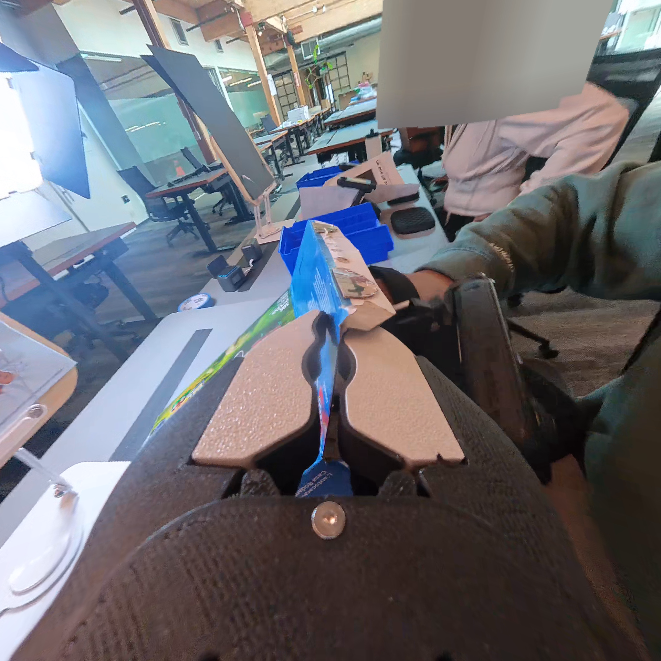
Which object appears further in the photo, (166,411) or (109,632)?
(166,411)

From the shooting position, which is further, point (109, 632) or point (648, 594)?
point (648, 594)

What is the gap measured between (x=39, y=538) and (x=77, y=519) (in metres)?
0.041

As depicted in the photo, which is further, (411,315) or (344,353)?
(411,315)

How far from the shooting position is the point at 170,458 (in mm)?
64

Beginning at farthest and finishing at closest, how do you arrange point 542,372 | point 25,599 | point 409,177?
point 409,177
point 542,372
point 25,599

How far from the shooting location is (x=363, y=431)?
7.0cm

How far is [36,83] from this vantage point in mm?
387

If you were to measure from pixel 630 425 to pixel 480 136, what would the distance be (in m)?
1.038

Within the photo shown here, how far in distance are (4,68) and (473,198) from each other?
1.184 m

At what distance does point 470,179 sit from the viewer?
3.335 feet

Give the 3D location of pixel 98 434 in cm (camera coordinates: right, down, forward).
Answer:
(-39.4, 17.7, 47.0)

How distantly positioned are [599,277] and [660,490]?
0.713 ft

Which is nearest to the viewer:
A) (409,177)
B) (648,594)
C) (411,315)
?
(411,315)

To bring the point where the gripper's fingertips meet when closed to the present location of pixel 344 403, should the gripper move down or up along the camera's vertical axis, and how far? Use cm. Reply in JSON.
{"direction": "down", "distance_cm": 3.0}

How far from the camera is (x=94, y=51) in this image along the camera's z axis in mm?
4306

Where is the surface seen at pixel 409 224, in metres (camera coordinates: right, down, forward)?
(0.242, -0.327, 0.854)

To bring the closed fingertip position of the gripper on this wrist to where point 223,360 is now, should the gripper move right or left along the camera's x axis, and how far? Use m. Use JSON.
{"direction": "left", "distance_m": 0.101}

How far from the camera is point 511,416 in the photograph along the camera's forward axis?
0.116 metres

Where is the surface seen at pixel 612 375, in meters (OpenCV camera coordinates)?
(1.121, 0.177, 1.102)

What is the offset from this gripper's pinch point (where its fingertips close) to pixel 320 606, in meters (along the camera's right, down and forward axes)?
(-0.001, 0.049, -0.104)

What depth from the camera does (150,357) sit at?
0.612 meters

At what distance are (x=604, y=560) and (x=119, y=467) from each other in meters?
0.561

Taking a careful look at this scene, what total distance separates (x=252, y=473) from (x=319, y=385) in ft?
0.268

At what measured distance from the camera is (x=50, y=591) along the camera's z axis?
0.303 metres

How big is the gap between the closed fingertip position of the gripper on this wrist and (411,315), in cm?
6.0

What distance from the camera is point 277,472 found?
0.225 ft
